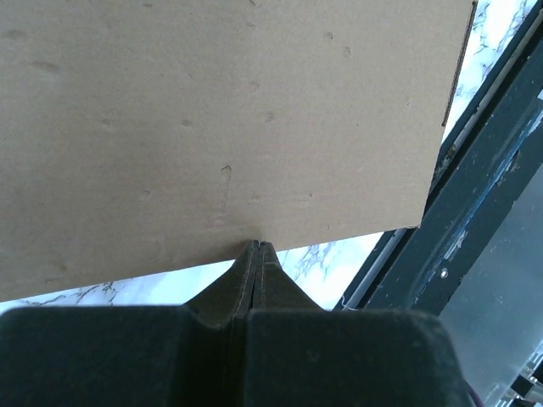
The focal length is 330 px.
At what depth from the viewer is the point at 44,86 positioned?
97mm

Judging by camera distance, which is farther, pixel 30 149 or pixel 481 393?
pixel 481 393

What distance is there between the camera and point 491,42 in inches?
10.50

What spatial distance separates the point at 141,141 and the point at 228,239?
54 millimetres

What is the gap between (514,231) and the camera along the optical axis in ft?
1.302

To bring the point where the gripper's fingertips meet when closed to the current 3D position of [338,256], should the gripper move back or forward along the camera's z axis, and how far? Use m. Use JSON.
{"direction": "forward", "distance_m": 0.123}

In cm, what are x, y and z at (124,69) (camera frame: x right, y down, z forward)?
(-4.7, -4.4, 10.4)

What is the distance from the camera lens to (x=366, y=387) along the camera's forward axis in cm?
2.9

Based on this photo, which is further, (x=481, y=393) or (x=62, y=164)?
(x=481, y=393)

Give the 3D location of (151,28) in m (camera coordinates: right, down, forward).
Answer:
(-0.039, -0.057, 0.104)

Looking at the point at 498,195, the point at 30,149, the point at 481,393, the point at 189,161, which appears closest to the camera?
the point at 30,149

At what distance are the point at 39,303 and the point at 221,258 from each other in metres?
0.110

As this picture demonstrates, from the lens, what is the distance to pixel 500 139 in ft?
1.049

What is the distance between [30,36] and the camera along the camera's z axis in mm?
92

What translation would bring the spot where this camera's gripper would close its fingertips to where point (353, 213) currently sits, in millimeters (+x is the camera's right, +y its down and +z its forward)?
(48, -16, 25)

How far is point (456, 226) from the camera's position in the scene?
336mm

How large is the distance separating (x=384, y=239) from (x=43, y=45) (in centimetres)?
27.3

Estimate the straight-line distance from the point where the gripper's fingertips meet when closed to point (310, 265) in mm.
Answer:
121

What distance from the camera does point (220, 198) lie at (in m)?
0.135

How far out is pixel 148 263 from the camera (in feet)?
0.431

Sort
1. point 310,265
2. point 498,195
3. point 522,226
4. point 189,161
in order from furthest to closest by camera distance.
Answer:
point 522,226 → point 498,195 → point 310,265 → point 189,161

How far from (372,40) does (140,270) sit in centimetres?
13.8

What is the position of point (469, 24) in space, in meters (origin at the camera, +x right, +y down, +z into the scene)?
(0.101, -0.095, 0.170)

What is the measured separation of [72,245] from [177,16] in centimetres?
8.6

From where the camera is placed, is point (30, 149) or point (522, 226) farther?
point (522, 226)

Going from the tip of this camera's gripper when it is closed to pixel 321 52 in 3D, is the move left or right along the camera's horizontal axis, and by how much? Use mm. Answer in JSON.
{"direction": "right", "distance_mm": 26}

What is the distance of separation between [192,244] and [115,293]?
9.0 cm
